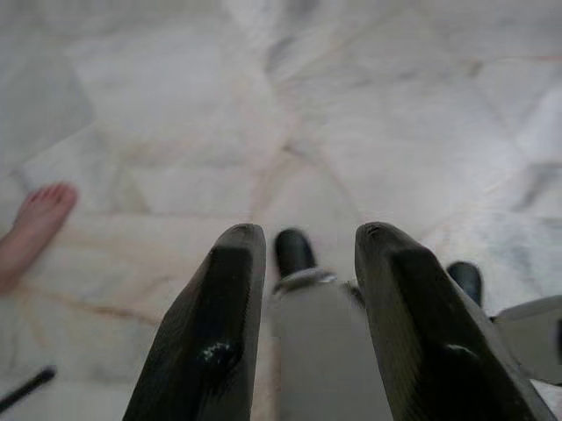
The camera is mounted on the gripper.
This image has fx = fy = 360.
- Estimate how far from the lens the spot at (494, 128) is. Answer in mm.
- 694 mm from the camera.
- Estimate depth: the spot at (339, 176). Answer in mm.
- Maybe 668 mm.
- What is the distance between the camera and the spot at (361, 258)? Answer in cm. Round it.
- 10 cm or so.
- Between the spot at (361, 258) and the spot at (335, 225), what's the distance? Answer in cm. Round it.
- Just about 57 cm.
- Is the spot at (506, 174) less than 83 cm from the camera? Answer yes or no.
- yes
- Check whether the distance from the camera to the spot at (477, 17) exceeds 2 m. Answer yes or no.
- no
